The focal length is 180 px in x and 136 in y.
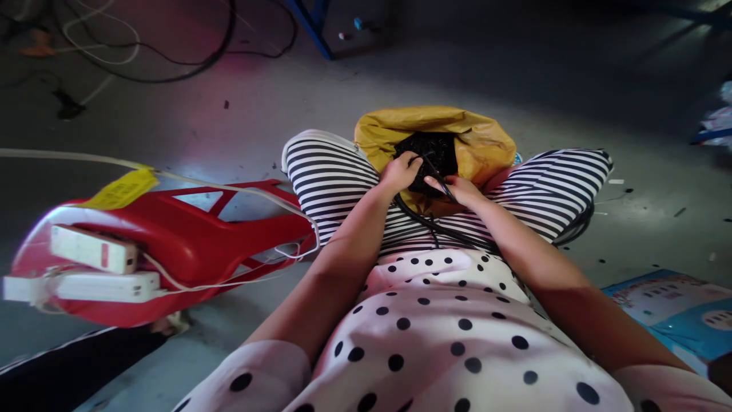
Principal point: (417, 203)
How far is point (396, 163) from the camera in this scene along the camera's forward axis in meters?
0.364

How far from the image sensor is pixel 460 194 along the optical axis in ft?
1.176

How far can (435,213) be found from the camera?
60.8 centimetres

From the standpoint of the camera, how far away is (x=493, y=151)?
552 millimetres

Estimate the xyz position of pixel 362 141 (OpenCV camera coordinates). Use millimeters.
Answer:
(-160, -239, 522)

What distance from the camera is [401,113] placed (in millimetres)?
514

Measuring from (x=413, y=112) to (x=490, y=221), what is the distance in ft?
1.475

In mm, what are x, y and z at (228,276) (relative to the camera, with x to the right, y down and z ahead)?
(-456, 229, 433)

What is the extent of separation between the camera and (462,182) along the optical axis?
38.8cm

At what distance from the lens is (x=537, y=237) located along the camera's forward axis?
301 millimetres

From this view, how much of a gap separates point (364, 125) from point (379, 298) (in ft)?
1.757

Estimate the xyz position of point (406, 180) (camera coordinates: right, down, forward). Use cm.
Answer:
(-2.3, -6.3, 36.8)

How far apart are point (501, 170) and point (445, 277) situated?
44.8 cm

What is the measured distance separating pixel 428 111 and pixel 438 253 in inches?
20.07

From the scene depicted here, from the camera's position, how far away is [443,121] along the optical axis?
1.839 feet

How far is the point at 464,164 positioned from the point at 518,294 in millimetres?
469

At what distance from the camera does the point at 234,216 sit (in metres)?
0.830

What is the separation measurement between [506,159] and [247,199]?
108.8 cm
